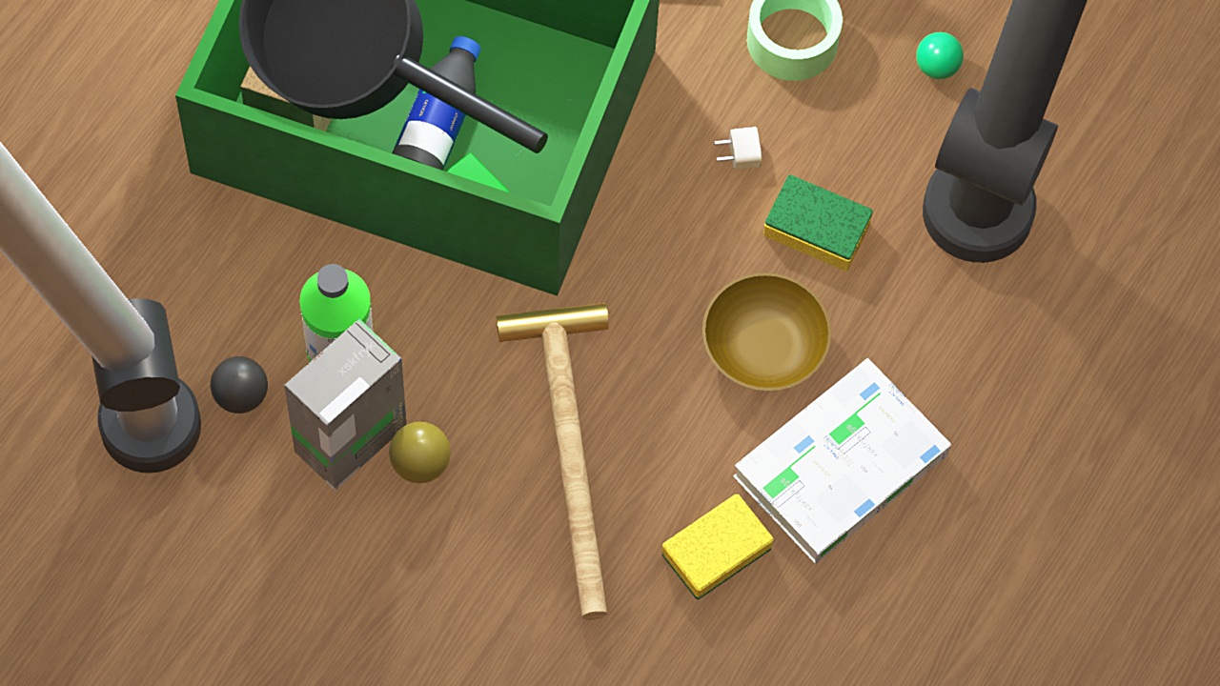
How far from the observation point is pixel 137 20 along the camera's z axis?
140.88 inches

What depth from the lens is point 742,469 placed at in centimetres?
336.0

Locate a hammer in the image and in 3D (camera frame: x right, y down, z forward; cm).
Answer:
(568, 433), at (-4.1, 8.9, 337.6)

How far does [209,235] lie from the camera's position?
11.418 ft

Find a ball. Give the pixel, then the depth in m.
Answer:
[940, 55], 3.534 m

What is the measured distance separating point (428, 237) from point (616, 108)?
229 mm

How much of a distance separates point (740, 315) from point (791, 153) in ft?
0.64

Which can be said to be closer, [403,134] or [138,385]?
[138,385]

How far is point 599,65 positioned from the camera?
11.705 feet

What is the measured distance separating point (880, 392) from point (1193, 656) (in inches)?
15.75

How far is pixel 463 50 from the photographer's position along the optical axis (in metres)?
3.52

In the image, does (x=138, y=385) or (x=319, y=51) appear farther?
(x=319, y=51)

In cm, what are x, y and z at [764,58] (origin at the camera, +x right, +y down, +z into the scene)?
(16.0, -29.5, 355.0)

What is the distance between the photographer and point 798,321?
3451mm

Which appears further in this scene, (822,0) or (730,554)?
(822,0)

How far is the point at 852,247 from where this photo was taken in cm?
345.7

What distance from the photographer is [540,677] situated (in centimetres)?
329.9

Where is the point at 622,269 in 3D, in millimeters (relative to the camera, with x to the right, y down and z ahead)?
(13, -75, 3477)

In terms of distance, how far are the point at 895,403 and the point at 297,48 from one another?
2.281 feet
